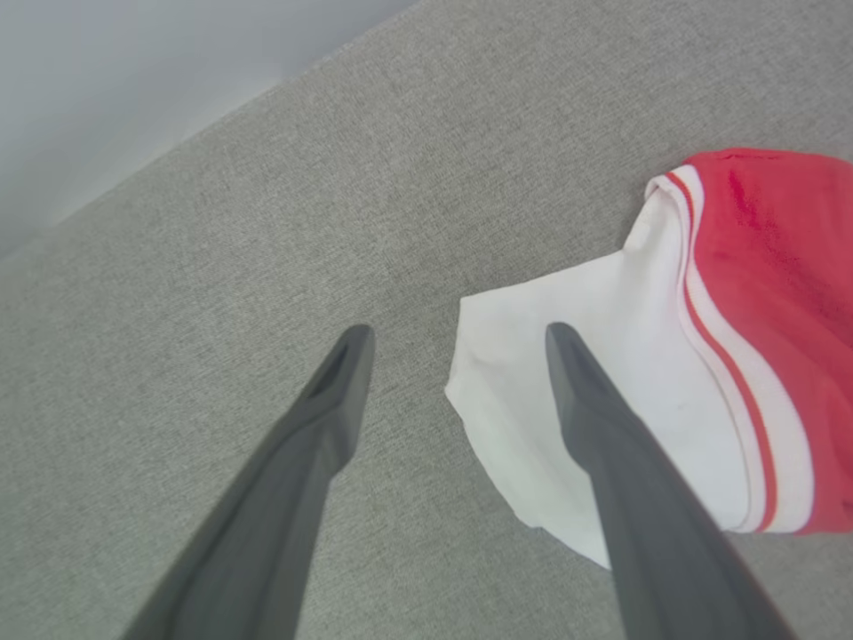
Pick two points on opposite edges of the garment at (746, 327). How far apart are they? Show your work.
Physical size ≈ 14.2 cm
Opposite edges: (743, 149), (750, 529)
Size in pixels = √((750 − 743)² + (529 − 149)²) = 380 px
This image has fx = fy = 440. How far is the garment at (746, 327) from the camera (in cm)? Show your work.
Depth = focal length × physical size / size in pixels = 440 × 14.2 / 380 = 16.4 cm
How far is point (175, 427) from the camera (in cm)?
18.3
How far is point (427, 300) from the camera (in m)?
0.181
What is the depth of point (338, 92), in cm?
20.5
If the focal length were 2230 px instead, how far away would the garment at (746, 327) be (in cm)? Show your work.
Depth = focal length × physical size / size in pixels = 2230 × 14.2 / 380 = 83.3 cm
